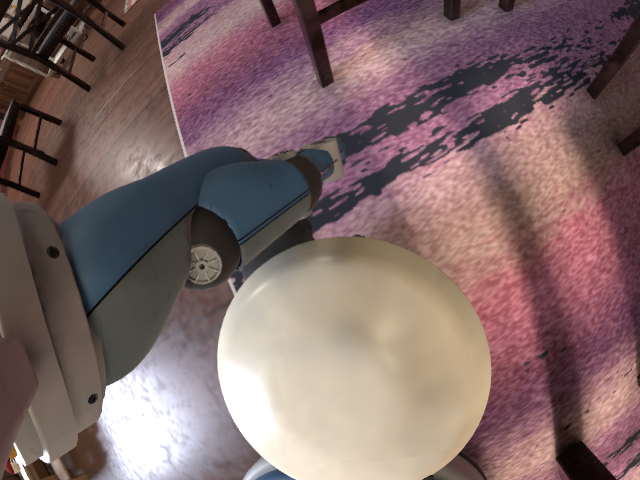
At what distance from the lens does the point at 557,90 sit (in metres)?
0.464

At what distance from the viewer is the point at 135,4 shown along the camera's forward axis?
4.302 ft

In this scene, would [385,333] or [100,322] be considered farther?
[385,333]

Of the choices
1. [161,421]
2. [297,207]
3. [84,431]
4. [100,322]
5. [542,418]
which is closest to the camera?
[100,322]

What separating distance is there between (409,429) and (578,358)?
556mm

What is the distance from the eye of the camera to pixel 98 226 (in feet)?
0.225

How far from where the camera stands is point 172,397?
0.712 metres

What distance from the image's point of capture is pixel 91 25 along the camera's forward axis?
905 mm

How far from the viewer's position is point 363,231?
23.09 inches

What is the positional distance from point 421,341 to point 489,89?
64.0 cm

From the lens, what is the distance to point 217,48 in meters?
0.824

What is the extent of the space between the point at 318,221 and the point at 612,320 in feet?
2.403

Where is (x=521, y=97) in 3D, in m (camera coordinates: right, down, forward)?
(0.477, -0.337, 0.497)

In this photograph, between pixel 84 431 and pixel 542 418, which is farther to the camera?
pixel 84 431

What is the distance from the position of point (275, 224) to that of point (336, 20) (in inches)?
33.53

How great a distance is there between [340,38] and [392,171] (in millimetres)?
443

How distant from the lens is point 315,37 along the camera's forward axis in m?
0.494

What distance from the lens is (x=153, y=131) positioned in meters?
0.873

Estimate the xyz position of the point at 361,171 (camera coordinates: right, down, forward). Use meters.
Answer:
(0.090, -0.149, 0.603)

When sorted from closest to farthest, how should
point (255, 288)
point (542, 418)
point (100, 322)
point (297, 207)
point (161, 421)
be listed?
1. point (100, 322)
2. point (297, 207)
3. point (255, 288)
4. point (542, 418)
5. point (161, 421)

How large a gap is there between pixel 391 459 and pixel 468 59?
0.792 m

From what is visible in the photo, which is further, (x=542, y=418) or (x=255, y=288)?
(x=542, y=418)

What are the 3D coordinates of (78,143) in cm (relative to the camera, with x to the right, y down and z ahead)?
(-137.4, -54.9, 114.6)
